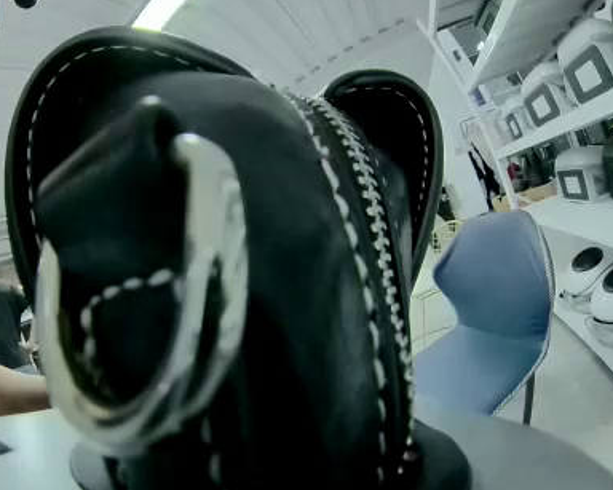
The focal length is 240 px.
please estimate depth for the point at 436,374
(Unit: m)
Depth: 0.705 meters.

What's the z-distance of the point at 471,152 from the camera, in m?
Looks like 3.830 meters.

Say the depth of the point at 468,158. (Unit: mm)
About 3855 millimeters from the camera.

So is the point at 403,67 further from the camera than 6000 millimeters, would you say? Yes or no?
No

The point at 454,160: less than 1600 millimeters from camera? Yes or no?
No

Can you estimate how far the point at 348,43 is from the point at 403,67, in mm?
The distance is about 1147 millimeters.

